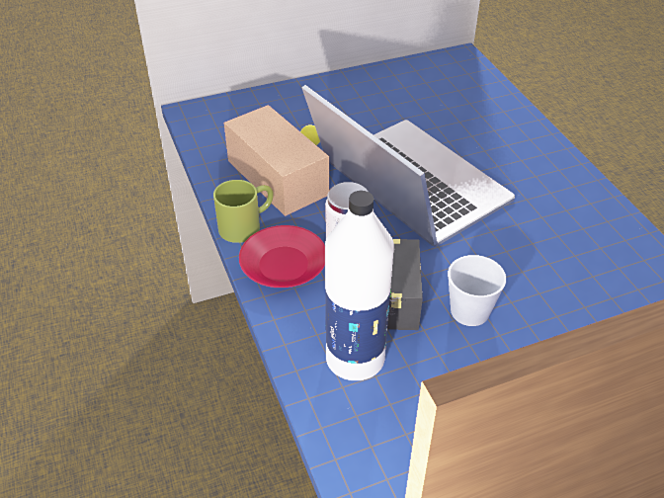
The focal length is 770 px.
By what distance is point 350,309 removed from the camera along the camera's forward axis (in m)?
1.010

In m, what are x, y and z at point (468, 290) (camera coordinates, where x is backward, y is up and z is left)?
(-1.221, -0.065, -0.218)

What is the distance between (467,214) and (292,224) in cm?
30.9

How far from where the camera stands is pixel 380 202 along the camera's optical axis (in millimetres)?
1383

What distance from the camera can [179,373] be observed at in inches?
74.56

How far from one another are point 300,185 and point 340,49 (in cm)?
48.0

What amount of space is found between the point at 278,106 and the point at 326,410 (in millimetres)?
754

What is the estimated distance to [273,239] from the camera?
1.310m

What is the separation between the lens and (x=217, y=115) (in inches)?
62.56

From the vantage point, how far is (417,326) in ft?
3.862

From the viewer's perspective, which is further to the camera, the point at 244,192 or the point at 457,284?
the point at 244,192

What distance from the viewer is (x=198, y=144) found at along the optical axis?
1.518 meters

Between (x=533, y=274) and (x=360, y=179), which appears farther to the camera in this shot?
(x=360, y=179)

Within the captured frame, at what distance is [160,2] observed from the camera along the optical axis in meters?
1.472

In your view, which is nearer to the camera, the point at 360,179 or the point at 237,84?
the point at 360,179

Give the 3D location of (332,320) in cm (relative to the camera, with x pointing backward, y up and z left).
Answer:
(-104.9, -9.8, -0.1)

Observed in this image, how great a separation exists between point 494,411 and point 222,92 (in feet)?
4.223
